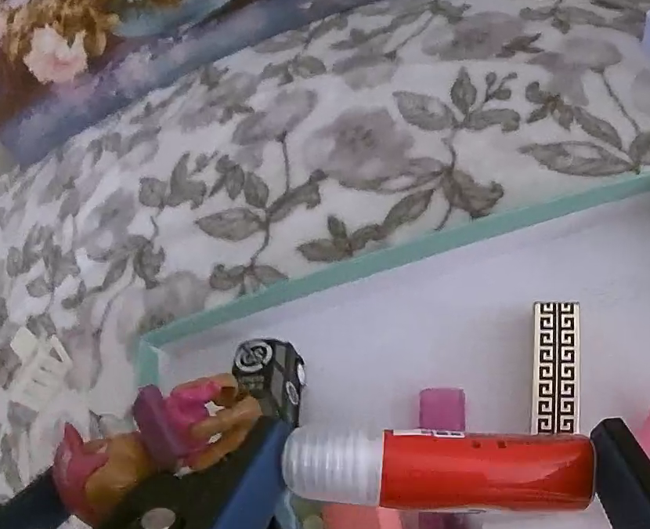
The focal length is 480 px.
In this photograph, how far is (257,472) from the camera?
0.094 meters

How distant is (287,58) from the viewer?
1.252ft

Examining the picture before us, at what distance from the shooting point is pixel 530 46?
288 mm

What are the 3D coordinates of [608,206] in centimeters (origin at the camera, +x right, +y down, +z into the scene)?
(13.1, -2.9, 19.7)

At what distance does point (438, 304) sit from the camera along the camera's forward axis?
0.731ft

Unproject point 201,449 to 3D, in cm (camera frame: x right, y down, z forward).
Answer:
(-4.3, 5.9, 14.8)

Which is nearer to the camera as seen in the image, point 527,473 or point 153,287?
point 527,473

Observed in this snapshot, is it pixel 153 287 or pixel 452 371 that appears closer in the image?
pixel 452 371

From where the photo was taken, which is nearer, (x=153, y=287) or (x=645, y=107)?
(x=645, y=107)

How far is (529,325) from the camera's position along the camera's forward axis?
201mm

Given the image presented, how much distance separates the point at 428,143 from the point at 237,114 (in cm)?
16.6

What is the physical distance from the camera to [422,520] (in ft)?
0.566

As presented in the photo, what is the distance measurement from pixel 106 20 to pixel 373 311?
0.387 meters

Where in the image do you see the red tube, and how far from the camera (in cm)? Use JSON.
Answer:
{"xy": [480, 473], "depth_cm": 9.5}

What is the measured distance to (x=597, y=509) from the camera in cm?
15.3

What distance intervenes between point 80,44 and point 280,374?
1.333ft

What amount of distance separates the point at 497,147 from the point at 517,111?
32 millimetres

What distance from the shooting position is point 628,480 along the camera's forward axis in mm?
73
